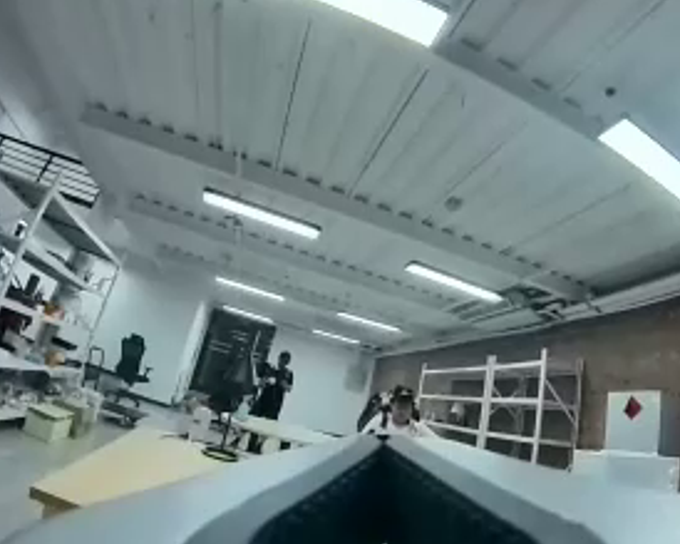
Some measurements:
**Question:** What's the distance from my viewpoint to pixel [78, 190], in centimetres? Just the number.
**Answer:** 684.7

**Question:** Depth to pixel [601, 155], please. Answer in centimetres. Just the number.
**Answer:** 196.0

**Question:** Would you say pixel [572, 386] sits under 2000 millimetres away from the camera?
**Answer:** no

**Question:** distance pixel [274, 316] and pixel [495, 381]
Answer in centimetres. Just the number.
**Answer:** 361.9

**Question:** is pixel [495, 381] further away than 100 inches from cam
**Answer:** yes

